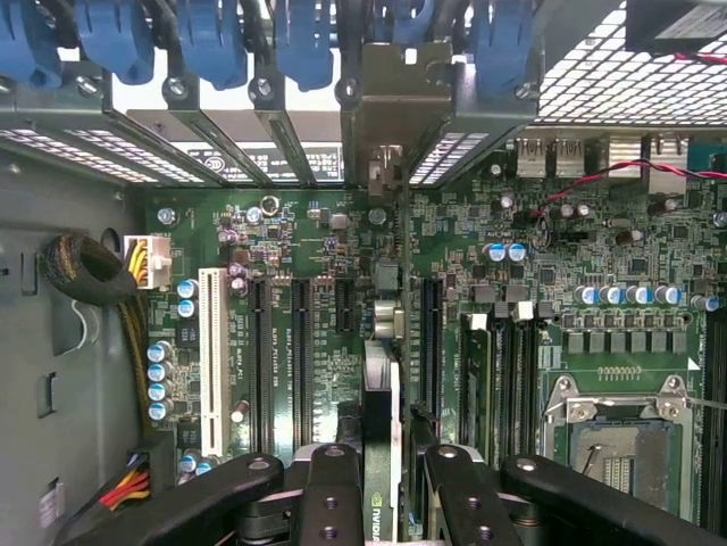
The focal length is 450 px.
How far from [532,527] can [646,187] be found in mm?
160

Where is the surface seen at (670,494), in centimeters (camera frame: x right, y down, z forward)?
(15.5, 10.9, 22.3)

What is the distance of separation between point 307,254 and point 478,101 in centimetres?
12.5

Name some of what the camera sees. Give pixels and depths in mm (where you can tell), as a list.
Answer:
- silver bracket (381, 135): 130 mm
- gpu (381, 386)

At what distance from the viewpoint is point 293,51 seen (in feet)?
0.303

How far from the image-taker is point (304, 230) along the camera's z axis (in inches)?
8.42

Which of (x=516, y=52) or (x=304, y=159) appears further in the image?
(x=304, y=159)

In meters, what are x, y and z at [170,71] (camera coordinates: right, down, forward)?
(-0.044, -0.048, 0.102)

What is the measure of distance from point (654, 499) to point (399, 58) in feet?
0.803

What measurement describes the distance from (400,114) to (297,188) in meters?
0.107

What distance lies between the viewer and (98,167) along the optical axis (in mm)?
164

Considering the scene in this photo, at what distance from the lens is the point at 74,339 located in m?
0.169

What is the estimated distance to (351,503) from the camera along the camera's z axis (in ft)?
0.272

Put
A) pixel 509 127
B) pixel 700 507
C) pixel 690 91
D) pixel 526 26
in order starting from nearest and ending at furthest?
pixel 526 26, pixel 509 127, pixel 690 91, pixel 700 507

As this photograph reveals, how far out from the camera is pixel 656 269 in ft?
0.719

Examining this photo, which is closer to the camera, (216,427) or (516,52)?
(516,52)

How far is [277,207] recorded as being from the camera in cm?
21.3

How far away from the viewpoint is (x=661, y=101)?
15.3 cm
